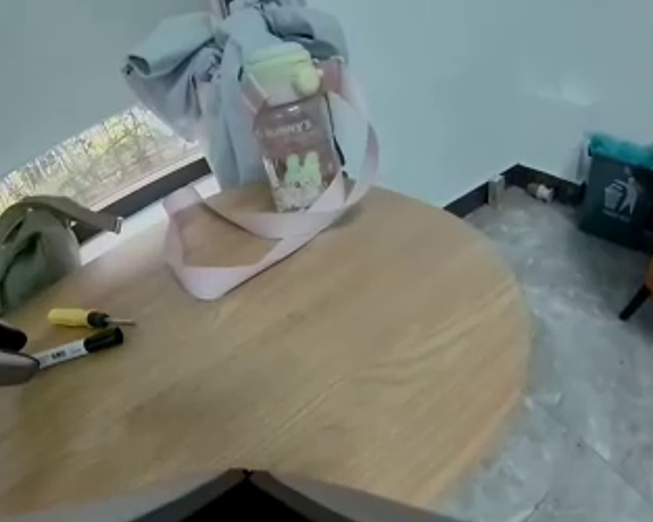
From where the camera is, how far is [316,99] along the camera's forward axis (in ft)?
0.996

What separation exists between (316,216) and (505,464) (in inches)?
22.38

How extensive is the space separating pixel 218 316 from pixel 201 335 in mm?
24

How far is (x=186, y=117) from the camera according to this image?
0.547 meters

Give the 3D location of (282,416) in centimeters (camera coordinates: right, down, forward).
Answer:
(-2.5, 9.7, 18.1)

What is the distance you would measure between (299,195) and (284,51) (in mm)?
146

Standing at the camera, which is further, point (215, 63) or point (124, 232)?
point (124, 232)

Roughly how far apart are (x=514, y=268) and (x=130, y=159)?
1.145m

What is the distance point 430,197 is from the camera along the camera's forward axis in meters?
1.013

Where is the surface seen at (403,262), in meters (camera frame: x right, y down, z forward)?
(0.069, 0.000, 0.288)

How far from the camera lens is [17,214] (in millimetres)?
351

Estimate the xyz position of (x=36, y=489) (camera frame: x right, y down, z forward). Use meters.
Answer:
(-0.209, 0.165, 0.131)

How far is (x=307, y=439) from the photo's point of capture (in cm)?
16.7

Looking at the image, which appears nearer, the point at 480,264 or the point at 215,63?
the point at 480,264

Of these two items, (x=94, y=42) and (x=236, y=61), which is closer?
(x=236, y=61)

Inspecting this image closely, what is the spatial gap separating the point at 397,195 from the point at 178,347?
298mm

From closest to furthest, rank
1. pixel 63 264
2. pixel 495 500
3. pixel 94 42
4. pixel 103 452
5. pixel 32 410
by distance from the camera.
1. pixel 103 452
2. pixel 32 410
3. pixel 63 264
4. pixel 495 500
5. pixel 94 42

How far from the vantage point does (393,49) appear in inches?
27.01

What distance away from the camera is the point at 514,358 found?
0.642ft

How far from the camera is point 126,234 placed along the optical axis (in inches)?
25.12

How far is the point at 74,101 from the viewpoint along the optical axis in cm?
51.7

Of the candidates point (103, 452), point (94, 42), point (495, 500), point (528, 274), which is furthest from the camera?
point (528, 274)
